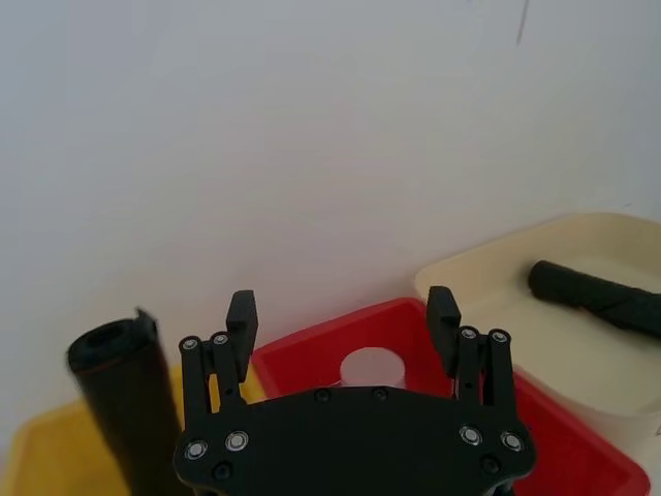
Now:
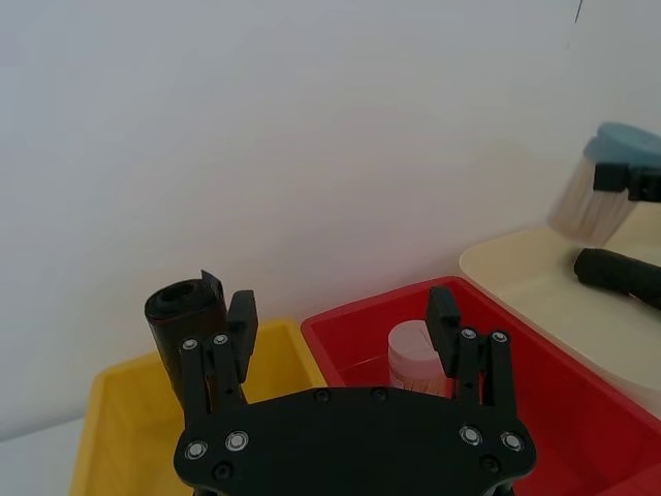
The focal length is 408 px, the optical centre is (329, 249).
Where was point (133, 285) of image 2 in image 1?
[63, 323]
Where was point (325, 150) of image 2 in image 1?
[272, 173]
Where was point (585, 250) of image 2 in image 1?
[539, 263]
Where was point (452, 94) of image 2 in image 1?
[401, 114]
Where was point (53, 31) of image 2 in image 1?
out of view
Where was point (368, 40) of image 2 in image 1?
[312, 61]
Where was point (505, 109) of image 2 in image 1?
[454, 128]
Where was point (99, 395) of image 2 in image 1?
[21, 450]
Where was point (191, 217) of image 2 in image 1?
[126, 248]
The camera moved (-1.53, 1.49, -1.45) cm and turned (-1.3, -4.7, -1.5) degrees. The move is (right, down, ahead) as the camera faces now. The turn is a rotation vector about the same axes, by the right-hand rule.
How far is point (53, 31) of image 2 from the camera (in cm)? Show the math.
In image 1: out of view, so can't triangulate
Depth by eye ≈ 26.7 cm
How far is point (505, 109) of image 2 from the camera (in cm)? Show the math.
In image 1: (454, 128)
Lens distortion: small
Corrected for the turn = (454, 128) rotated by (1.3, 4.7, 1.5) degrees = (496, 118)
Disparity in x = 496 - 505 = -9 px, too small to triangulate
Depth by eye ≈ 42.0 cm
